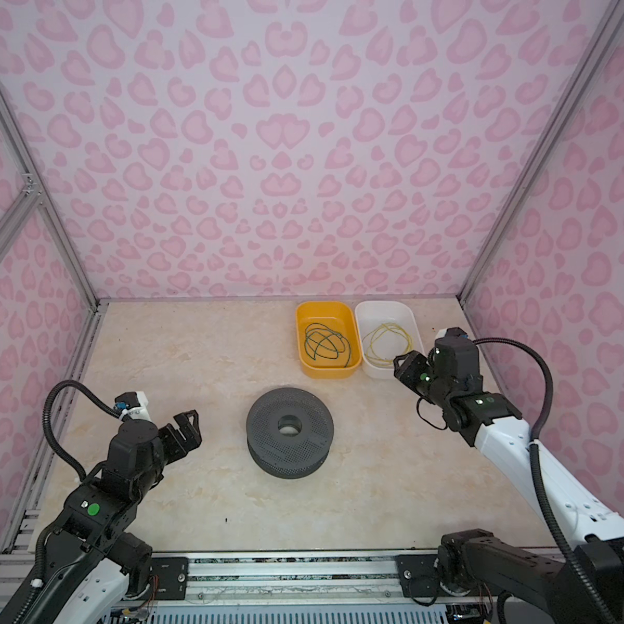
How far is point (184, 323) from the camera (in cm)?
118.3
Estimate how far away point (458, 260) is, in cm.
116.7
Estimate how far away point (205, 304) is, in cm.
122.8
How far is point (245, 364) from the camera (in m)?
1.078
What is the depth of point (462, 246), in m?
1.126
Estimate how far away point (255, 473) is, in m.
0.885
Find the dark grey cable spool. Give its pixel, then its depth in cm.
(297, 456), 83.7 cm
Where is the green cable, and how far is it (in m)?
(320, 340), 1.111 m
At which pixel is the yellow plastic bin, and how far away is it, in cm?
(329, 334), 111.9 cm
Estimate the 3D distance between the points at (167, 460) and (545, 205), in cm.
101.7
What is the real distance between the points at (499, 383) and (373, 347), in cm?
36.3
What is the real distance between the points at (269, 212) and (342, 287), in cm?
36.1
